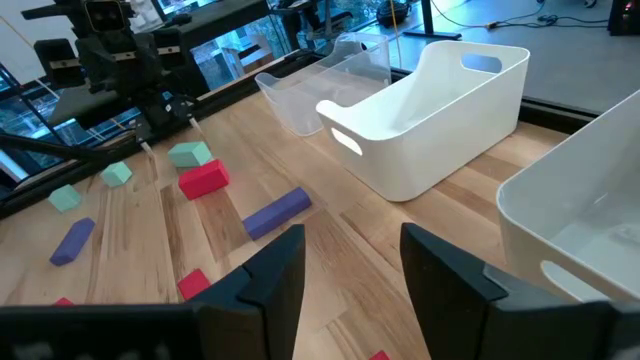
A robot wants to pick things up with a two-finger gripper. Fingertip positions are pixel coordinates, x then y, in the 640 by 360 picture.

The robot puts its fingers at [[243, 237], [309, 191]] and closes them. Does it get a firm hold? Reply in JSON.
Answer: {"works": true}

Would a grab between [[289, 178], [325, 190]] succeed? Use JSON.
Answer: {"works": false, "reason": "misses"}

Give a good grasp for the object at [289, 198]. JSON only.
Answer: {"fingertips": [[243, 236], [314, 196]]}

